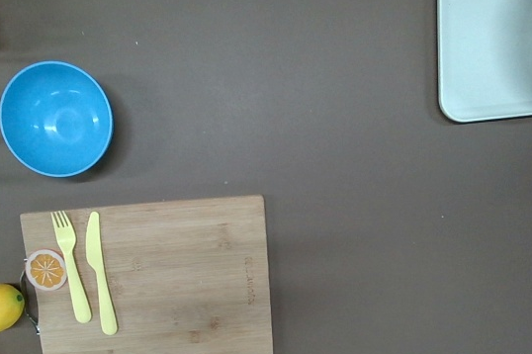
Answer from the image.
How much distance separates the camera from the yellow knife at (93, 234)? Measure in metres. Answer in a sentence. From where the picture was taken, the yellow knife at (93, 234) is about 0.518 m away.
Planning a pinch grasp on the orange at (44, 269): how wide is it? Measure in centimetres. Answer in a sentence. The orange at (44, 269) has a width of 5.5 cm.
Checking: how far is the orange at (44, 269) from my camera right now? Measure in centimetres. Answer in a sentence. The distance between the lens and the orange at (44, 269) is 52.3 cm.
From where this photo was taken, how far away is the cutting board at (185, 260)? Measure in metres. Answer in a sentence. The depth of the cutting board at (185, 260) is 0.526 m.
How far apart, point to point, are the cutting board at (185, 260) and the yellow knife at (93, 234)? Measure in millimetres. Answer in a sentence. The actual distance between the cutting board at (185, 260) and the yellow knife at (93, 234) is close to 129 mm.
